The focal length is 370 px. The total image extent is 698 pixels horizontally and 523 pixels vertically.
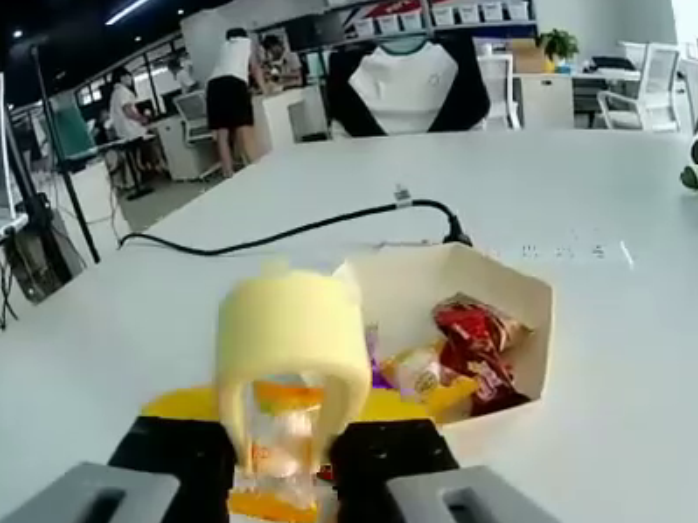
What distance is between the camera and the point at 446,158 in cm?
68.7

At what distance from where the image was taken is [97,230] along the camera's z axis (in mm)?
1558

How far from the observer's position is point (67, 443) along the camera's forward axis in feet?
0.677

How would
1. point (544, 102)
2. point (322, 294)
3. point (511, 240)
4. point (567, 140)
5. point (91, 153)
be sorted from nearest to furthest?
point (322, 294) → point (511, 240) → point (567, 140) → point (91, 153) → point (544, 102)

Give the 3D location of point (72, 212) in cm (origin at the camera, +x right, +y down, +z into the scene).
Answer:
(-137.4, -21.4, 145.6)

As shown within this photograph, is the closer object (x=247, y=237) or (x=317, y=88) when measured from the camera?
(x=247, y=237)

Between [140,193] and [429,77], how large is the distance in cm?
388.9

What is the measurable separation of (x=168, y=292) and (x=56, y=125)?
1.500 meters

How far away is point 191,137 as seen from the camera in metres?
3.403

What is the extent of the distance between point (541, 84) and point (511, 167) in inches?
80.64

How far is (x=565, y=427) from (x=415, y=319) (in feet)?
0.512

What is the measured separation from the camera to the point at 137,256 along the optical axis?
0.506 metres

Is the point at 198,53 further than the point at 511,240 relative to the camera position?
Yes

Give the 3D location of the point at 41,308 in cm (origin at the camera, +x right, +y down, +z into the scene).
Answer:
(-43.6, 8.5, 39.3)

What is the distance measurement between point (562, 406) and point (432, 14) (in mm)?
4787

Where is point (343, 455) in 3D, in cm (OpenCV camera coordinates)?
(0.1, 4.6, 7.9)

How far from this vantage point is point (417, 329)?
0.294m

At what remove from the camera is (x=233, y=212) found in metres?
0.609

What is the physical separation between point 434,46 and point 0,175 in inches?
41.89

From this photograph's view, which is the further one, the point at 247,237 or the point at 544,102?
the point at 544,102

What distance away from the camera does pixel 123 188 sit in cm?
387.9

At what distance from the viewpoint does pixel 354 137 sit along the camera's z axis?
994 mm

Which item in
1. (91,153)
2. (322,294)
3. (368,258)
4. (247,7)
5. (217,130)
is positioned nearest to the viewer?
(322,294)
